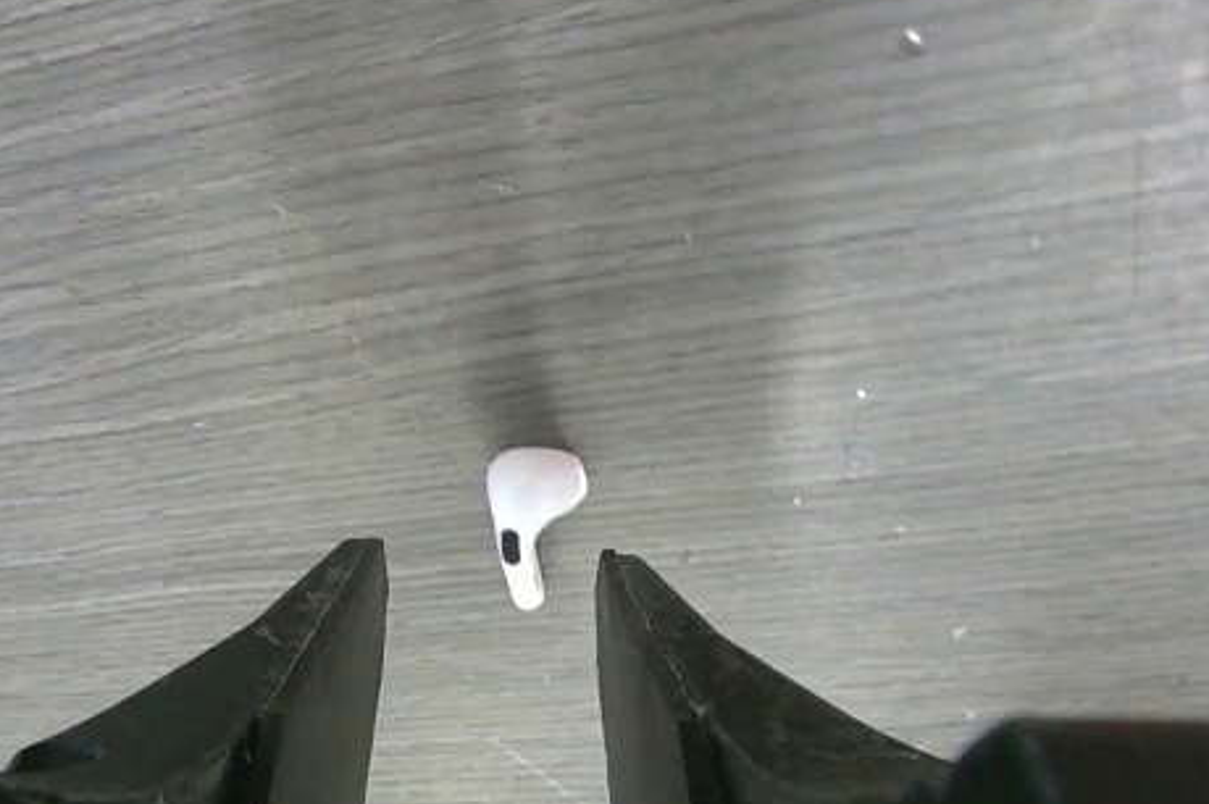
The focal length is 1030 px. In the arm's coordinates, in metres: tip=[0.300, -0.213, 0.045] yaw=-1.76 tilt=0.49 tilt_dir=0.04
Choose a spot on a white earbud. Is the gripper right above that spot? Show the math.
White earbud: pixel (537, 484)
Spot straight below the gripper: (504, 491)
Error right in the image: about 0.006 m
Error up in the image: about 0.001 m
Image right, in the arm's axes = (cos(yaw), sin(yaw)) = (cos(-1.76), sin(-1.76)) = (-0.188, -0.982)
Image up, in the arm's axes = (-sin(yaw), cos(yaw)) = (0.982, -0.188)
Move = error right * image right + error up * image up = 0.006 * (-0.188, -0.982) + 0.001 * (0.982, -0.188) = (0.000, -0.006) m
Target = tip + move = (0.300, -0.213) + (0.000, -0.006) = (0.300, -0.219) m
Distance to move = sqrt(0.000^2 + (-0.006)^2) = 0.006 m
Lined up (within 0.02 m)? 0.006 < 0.02, so yes
